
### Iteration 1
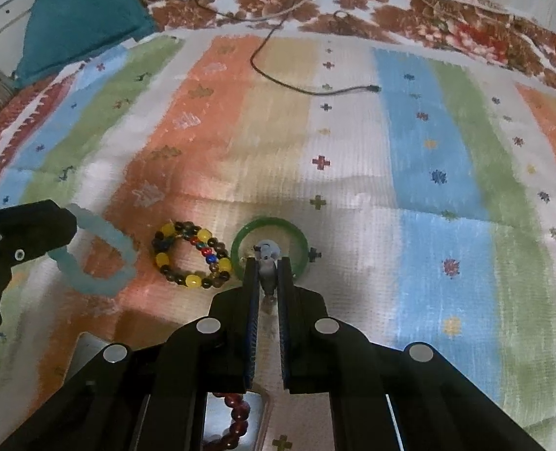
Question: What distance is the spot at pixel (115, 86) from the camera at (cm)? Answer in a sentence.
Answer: The depth of the spot at pixel (115, 86) is 45.2 cm.

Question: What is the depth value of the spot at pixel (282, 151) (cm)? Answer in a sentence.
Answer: Looking through the camera, the spot at pixel (282, 151) is about 34.7 cm away.

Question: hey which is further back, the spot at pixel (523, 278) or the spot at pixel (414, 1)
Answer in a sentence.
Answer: For the spot at pixel (523, 278) versus the spot at pixel (414, 1), the deeper object is the spot at pixel (414, 1).

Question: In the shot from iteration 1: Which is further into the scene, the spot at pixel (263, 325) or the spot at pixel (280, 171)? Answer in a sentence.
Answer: Between the spot at pixel (263, 325) and the spot at pixel (280, 171), the greater distance from the camera belongs to the spot at pixel (280, 171).


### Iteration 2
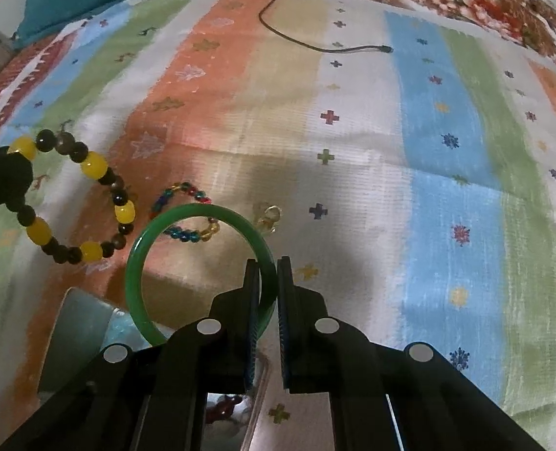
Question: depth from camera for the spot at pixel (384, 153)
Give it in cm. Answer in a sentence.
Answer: The spot at pixel (384, 153) has a depth from the camera of 28.2 cm.

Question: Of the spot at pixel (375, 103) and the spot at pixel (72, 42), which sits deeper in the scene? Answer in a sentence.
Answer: Comparing the spot at pixel (375, 103) with the spot at pixel (72, 42), the object at greater depth is the spot at pixel (72, 42).

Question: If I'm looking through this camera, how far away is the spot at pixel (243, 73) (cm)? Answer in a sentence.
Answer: The camera is separated from the spot at pixel (243, 73) by 34.6 cm.


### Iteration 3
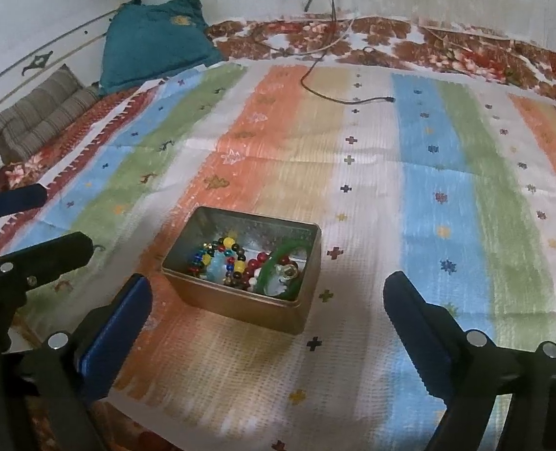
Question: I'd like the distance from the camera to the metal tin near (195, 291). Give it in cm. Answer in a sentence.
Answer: The metal tin near (195, 291) has a depth from the camera of 28.2 cm.

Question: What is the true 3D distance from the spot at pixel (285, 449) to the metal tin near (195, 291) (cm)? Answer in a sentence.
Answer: Taking depth into account, the spot at pixel (285, 449) and the metal tin near (195, 291) are 17.2 cm apart.

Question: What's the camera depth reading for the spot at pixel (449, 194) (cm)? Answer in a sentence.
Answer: Seen from the camera, the spot at pixel (449, 194) lies at a depth of 38.0 cm.

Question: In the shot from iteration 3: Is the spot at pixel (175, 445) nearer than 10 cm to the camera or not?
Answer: Nope.

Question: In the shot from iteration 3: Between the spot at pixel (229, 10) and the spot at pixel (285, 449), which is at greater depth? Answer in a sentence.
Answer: Comparing how far the spot at pixel (229, 10) and the spot at pixel (285, 449) are from the camera, the farther is the spot at pixel (229, 10).

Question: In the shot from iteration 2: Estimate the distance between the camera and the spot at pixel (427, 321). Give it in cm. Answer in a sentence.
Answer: From where the picture was taken, the spot at pixel (427, 321) is about 21.6 cm away.

